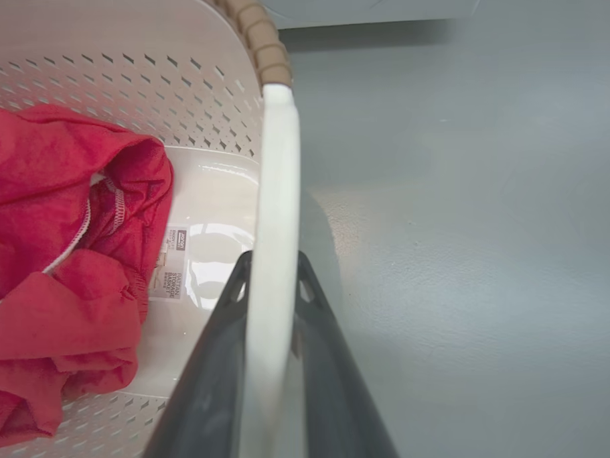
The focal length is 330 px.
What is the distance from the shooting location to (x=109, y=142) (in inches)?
8.16

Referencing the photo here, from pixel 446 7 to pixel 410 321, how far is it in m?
0.22

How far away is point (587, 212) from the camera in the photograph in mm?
218

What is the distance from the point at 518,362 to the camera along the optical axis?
20.9 centimetres

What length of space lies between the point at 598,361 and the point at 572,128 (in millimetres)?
152

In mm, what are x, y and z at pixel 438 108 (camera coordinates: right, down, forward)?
(95, -86, 244)

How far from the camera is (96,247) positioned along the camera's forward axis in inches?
8.35

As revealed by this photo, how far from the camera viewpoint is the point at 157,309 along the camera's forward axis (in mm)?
227

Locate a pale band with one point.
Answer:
(274, 187)

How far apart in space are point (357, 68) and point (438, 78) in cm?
6.0

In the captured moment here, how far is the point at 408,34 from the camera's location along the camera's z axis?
258 millimetres

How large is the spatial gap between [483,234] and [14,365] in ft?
0.93

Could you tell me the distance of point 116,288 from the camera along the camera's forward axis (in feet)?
0.60

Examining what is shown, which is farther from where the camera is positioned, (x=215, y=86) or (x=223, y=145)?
(x=223, y=145)

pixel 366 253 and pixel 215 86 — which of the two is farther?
pixel 366 253

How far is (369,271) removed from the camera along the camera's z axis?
23.3cm

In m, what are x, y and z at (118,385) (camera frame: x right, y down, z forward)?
(-0.122, 0.102, 0.200)
